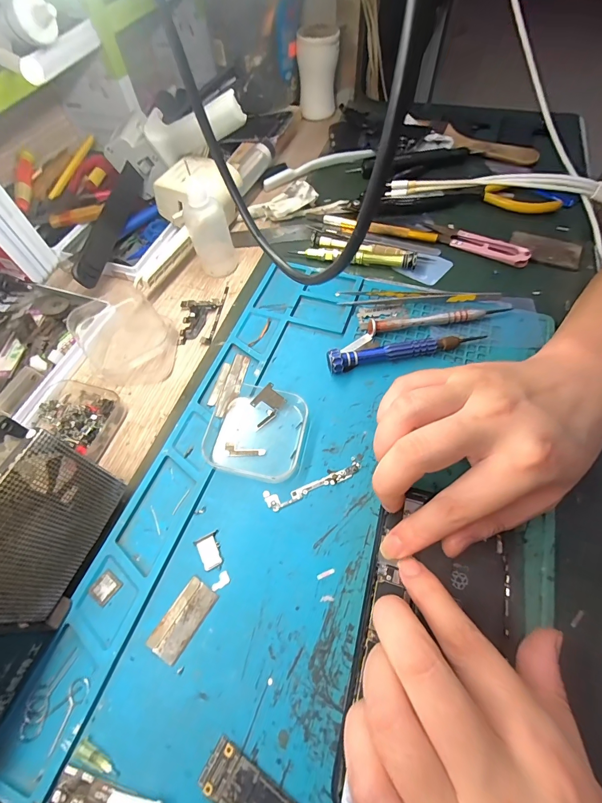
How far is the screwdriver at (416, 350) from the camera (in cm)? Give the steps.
Edge pixels: (326, 355), (486, 337)
True size across the line of sight ≈ 12.3 cm
Size in pixels = √((486 - 326)² + (355 - 337)²) = 161 px
Focal length ≈ 340 px
Depth = focal length × true size / size in pixels = 340 × 12.3 / 161 = 26.0 cm
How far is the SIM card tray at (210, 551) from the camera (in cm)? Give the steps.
Edge pixels: (205, 535), (217, 568)
True size across the line of sight ≈ 2.1 cm
Size in pixels = √((217 - 205)² + (568 - 535)²) = 35 px
Depth = focal length × true size / size in pixels = 340 × 2.1 / 35 = 20.4 cm
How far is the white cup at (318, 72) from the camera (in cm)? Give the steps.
Edge pixels: (317, 24), (317, 121)
True size across the line of sight ≈ 12.6 cm
Size in pixels = 121 - 24 = 97 px
Depth = focal length × true size / size in pixels = 340 × 12.6 / 97 = 44.2 cm
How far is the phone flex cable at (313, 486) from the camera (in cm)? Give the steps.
Edge pixels: (264, 501), (360, 468)
True size across the line of sight ≈ 6.5 cm
Size in pixels = √((360 - 264)² + (501 - 468)²) = 102 px
Depth = focal length × true size / size in pixels = 340 × 6.5 / 102 = 21.7 cm
